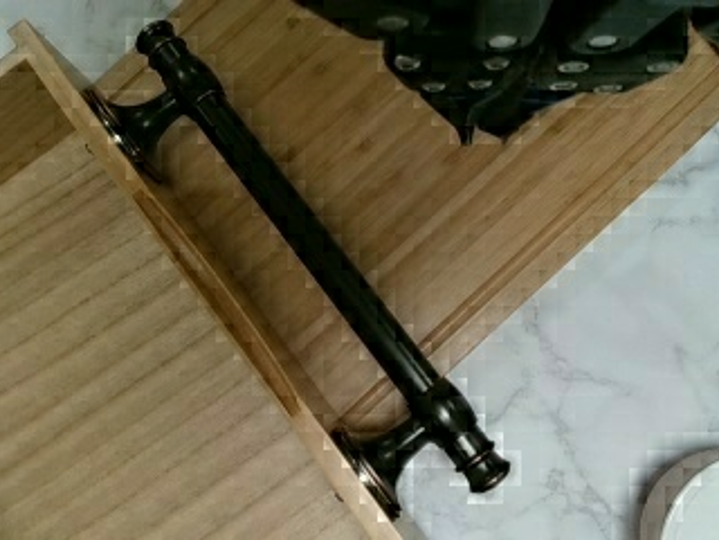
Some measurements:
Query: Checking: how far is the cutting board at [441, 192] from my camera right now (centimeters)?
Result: 43.6 centimeters
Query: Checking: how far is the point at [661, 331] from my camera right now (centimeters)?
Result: 43.4 centimeters
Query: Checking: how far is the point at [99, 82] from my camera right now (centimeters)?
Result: 46.3 centimeters
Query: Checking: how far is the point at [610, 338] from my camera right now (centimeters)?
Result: 43.6 centimeters
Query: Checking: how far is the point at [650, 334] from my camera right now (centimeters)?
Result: 43.4 centimeters
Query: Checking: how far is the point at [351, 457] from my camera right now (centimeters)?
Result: 33.2 centimeters
